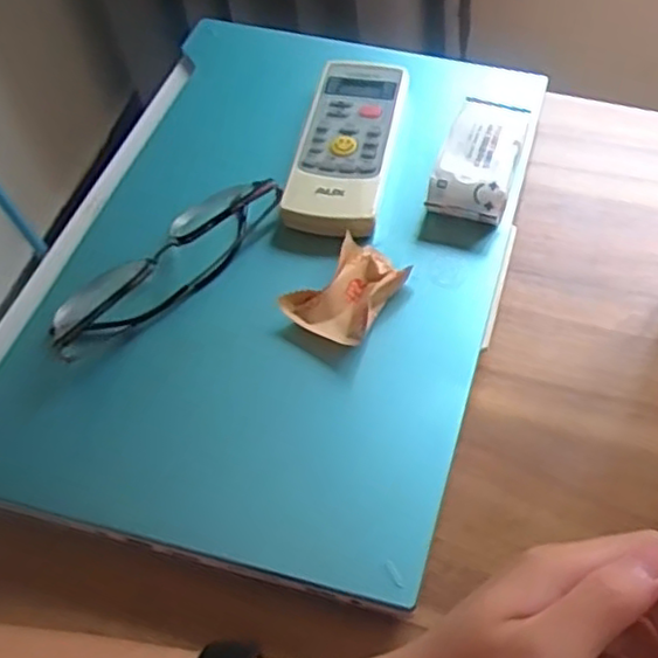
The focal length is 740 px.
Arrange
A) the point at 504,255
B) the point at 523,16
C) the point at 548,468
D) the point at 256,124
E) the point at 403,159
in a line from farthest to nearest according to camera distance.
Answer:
the point at 523,16 > the point at 256,124 > the point at 403,159 > the point at 504,255 > the point at 548,468

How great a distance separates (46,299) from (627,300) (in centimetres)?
32.7

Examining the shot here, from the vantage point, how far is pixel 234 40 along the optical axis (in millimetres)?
543

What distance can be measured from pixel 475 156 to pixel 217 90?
0.210 metres

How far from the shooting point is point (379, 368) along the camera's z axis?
376 millimetres

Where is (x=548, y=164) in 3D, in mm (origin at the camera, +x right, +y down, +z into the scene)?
(145, -109, 475)

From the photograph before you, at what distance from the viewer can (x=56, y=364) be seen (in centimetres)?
38.8

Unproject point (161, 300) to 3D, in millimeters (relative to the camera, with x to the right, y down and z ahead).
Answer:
(-88, -15, 414)

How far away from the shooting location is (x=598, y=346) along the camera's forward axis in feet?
1.316

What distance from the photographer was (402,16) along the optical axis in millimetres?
1164

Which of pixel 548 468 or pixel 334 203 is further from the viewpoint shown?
pixel 334 203

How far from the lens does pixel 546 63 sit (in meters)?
1.264

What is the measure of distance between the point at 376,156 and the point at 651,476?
0.767 feet

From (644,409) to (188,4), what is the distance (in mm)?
1274

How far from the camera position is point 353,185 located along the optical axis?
0.421 m

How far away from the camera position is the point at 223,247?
428 mm

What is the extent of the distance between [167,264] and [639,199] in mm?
294

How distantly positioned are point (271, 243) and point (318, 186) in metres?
0.043

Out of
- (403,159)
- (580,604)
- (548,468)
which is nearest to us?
(580,604)

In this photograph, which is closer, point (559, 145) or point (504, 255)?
point (504, 255)

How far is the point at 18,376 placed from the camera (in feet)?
1.310

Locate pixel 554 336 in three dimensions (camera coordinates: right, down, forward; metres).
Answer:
(0.127, 0.004, 0.406)

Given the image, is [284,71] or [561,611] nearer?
[561,611]
